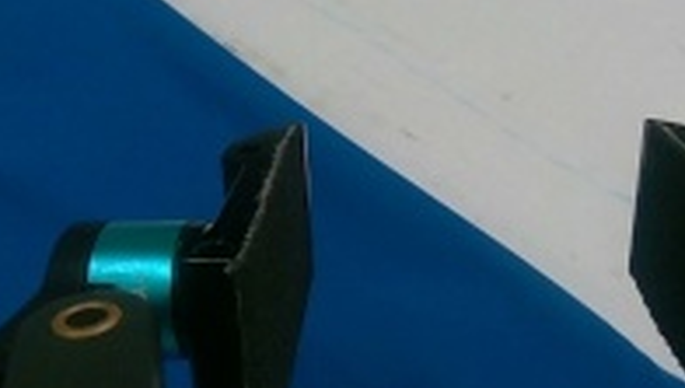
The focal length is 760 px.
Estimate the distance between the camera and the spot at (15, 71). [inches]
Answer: 10.5 inches
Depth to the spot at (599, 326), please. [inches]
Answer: 7.6 inches
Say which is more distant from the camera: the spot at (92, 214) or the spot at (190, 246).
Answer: the spot at (92, 214)
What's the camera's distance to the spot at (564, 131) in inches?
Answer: 9.8 inches
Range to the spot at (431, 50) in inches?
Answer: 10.9 inches
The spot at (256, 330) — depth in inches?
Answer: 3.3 inches
